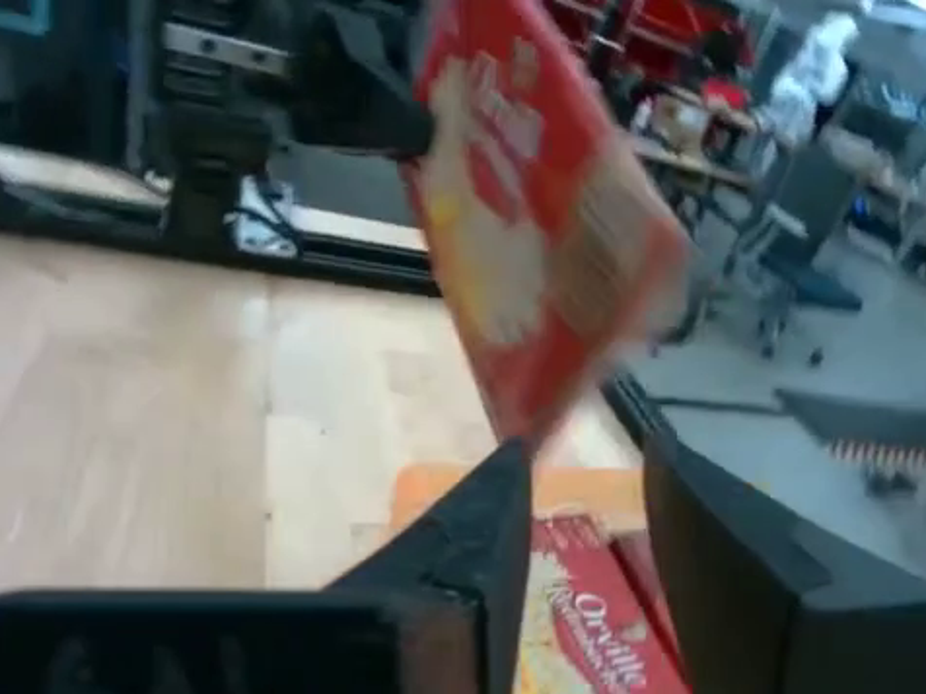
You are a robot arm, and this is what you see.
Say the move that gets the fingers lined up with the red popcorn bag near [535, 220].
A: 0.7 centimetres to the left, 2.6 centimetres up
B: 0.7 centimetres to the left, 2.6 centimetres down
A
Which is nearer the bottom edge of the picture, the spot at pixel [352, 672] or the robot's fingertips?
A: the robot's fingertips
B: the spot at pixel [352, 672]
B
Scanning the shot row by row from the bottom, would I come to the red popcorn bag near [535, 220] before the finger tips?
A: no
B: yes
A
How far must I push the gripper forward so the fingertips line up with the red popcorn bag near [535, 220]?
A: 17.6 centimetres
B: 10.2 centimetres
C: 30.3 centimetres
B
